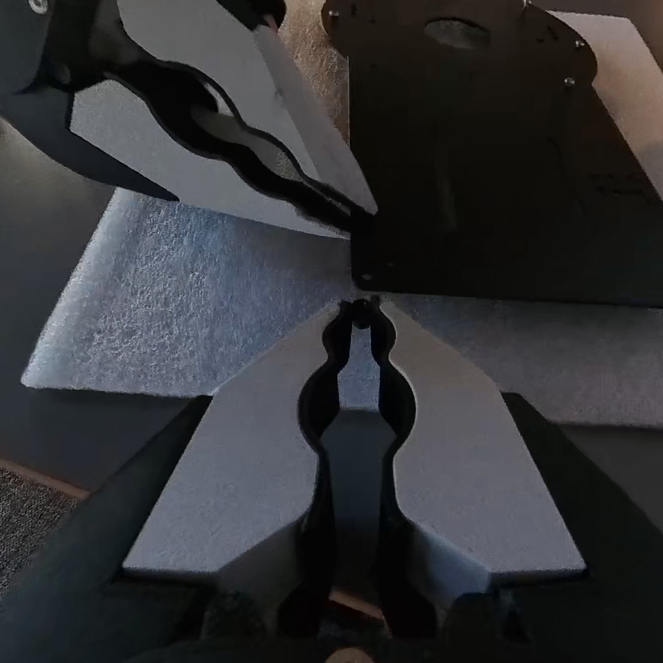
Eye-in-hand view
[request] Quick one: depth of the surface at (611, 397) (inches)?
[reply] 6.1in
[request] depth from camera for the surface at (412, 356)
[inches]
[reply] 4.1in
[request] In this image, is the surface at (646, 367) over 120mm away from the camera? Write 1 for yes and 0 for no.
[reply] 1
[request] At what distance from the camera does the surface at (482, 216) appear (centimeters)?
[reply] 18.2cm
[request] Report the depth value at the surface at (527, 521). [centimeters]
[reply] 6.7cm
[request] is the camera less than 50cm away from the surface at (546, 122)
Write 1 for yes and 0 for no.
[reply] 1
